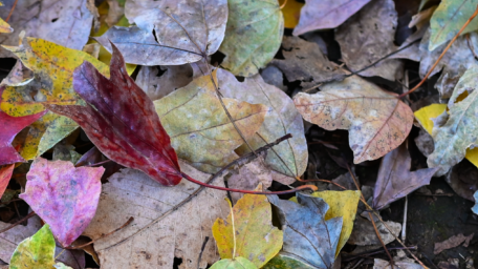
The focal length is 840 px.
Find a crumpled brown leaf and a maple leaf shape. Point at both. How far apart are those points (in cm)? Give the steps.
Crumpled brown leaf: pixel (153, 230), depth ≈ 33.6 cm
Maple leaf shape: pixel (123, 121), depth ≈ 32.8 cm
Gap in the image plane ≈ 4.5 cm
Depth gap = 33.6 − 32.8 = 0.8 cm
Distance = √(gap in the image plane² + depth gap²) = √(4.5² + 0.8²) = 4.6 cm
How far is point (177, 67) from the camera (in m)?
0.371
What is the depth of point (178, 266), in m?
0.339
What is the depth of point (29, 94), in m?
0.349
